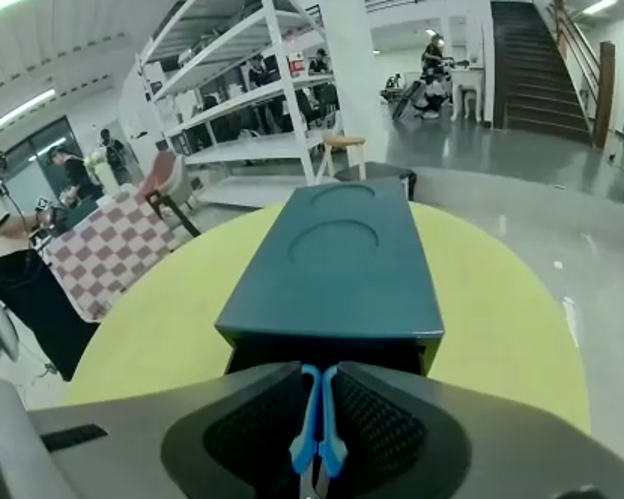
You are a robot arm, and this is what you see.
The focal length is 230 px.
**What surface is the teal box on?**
It is on a round yellow tabletop.

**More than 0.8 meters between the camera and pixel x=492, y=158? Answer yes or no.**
Yes.

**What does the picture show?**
A gripper is in front of a dark teal box on a round yellow tabletop in a large indoor room.

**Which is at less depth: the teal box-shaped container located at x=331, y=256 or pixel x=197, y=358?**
The teal box-shaped container located at x=331, y=256.

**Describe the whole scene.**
A gripper with blue-edged tips points at a dark teal box with two circular outlines on its top, sitting on a round yellow surface. Behind it is a large room with white metal shelves, a red-and-white checkered cloth on the left and a dark staircase on the right. A few people are in the background.

